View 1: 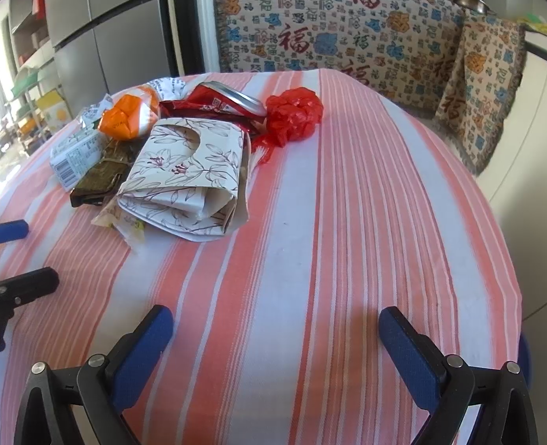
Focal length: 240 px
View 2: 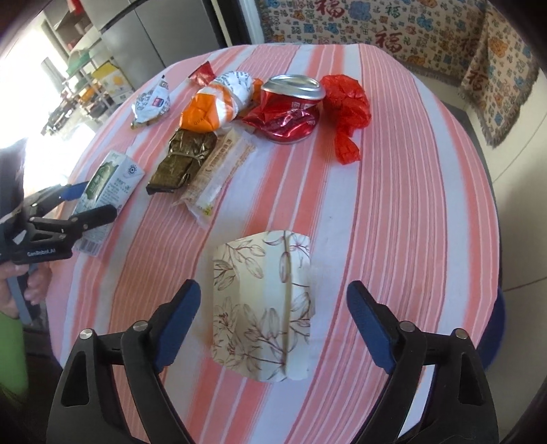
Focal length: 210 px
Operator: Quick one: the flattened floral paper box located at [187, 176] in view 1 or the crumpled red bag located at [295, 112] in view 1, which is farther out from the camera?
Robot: crumpled red bag
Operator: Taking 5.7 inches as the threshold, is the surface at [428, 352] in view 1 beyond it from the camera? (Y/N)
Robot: N
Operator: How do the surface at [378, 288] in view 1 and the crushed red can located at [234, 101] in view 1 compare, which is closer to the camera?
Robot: surface at [378, 288] in view 1
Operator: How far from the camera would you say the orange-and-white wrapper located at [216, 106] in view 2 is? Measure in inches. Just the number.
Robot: 6.1
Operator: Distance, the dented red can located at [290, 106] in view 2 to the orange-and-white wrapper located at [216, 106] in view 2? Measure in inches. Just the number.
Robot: 2.5
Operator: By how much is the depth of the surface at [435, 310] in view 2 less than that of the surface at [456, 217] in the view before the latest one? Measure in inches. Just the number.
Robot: 1.3
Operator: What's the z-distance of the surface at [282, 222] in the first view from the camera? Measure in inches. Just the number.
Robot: 5.6
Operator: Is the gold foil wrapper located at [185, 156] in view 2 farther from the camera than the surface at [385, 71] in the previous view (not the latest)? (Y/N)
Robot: N
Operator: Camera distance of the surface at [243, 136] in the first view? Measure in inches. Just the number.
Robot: 6.2
